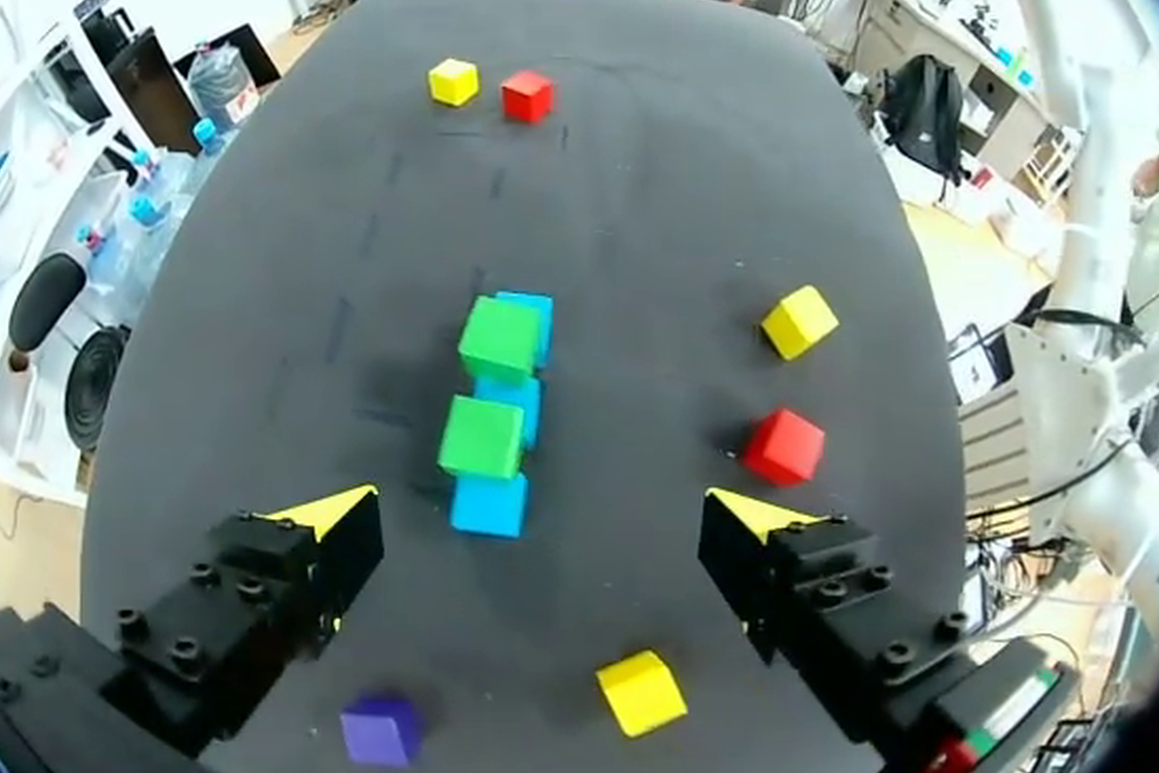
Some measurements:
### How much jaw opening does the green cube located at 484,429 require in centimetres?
3.1 cm

